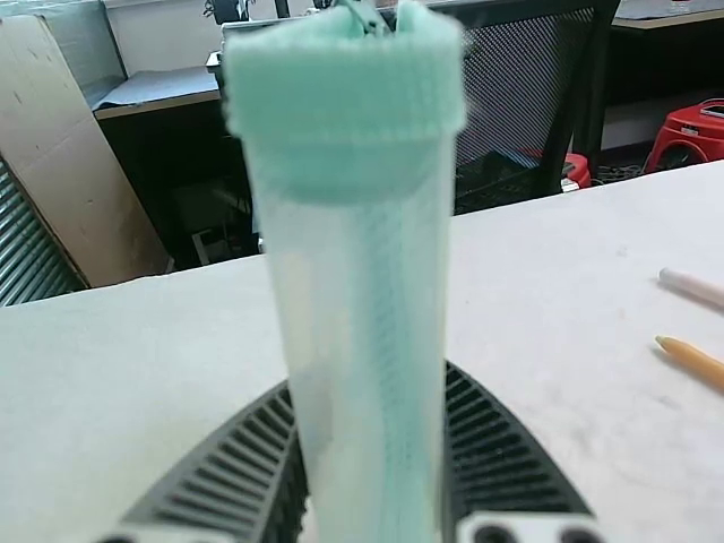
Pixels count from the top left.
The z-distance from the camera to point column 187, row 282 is 459 mm.
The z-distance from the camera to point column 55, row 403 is 356 mm.
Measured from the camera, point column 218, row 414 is 313 mm away.
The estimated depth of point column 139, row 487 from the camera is 281 mm.
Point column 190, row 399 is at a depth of 330 mm.
